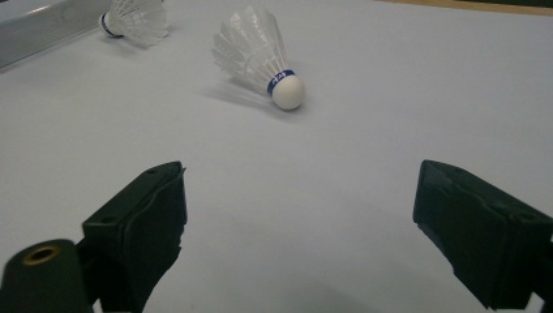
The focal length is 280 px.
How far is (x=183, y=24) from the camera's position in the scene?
1.177 ft

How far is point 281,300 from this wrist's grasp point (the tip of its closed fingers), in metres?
0.059

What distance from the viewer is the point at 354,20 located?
338 millimetres

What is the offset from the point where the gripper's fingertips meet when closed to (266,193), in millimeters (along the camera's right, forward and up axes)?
(-14, 54, -15)

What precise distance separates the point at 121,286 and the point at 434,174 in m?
0.087

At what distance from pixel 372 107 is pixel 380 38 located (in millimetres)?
126

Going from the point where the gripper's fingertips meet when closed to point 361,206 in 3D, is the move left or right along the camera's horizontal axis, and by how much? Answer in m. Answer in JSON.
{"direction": "right", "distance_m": 0.039}

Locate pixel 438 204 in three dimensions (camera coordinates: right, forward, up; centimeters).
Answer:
(4.8, 8.2, -1.4)

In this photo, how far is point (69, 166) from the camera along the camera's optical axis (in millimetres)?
190

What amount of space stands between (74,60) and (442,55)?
37.8cm

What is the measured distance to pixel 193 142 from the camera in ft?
0.657

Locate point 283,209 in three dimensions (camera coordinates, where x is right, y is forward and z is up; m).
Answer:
(0.004, 0.158, -0.029)

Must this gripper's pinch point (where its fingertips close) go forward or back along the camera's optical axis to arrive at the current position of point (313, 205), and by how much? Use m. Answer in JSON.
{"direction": "forward", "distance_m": 0.046}

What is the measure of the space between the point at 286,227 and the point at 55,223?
130 mm

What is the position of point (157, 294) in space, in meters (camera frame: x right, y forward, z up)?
(-0.054, 0.129, -0.063)

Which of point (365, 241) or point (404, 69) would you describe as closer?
point (365, 241)

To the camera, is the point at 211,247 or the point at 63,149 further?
the point at 63,149

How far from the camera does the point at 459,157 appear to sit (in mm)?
178

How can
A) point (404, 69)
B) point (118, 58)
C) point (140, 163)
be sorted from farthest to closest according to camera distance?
point (118, 58)
point (404, 69)
point (140, 163)

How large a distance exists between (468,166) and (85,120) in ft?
0.914

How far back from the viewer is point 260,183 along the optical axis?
0.563ft

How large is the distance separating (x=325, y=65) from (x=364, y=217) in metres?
0.165

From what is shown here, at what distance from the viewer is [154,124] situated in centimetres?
21.8

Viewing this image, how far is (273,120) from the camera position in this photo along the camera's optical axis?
0.698ft

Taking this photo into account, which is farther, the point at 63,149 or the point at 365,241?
the point at 63,149

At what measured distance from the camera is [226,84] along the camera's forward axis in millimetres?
253

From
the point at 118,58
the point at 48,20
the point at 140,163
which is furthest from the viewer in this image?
the point at 48,20
